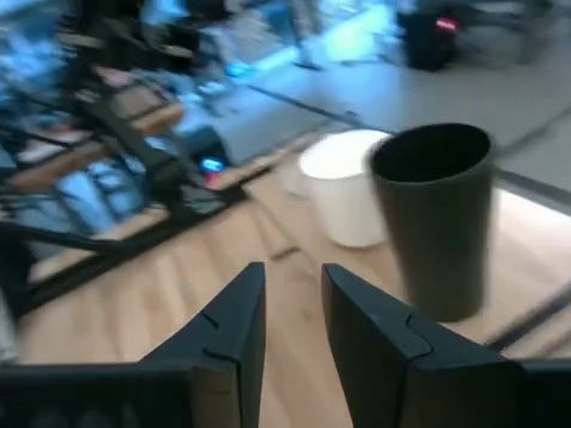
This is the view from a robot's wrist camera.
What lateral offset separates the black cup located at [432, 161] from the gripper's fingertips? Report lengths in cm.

10.4 right

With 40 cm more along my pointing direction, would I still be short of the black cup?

No.

